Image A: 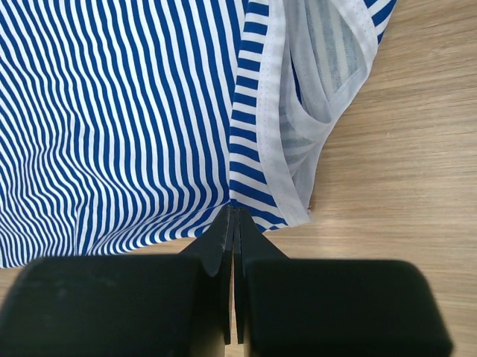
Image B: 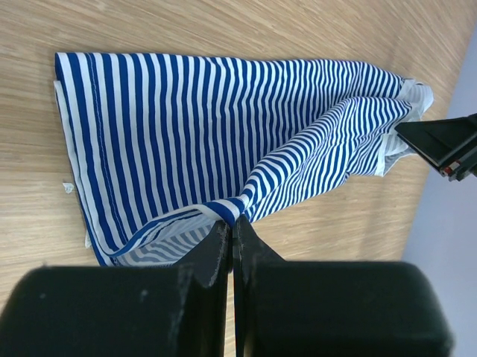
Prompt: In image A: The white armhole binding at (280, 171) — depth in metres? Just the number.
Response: 0.161

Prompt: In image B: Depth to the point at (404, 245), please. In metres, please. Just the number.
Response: 0.733

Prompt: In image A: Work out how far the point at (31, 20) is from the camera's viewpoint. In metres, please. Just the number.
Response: 0.227

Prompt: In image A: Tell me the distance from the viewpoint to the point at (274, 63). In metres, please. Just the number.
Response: 0.151

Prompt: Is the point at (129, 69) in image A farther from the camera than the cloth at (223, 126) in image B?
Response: No.

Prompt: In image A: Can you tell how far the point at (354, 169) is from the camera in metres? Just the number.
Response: 0.171

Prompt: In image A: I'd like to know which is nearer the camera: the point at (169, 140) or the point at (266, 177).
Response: point at (266, 177)

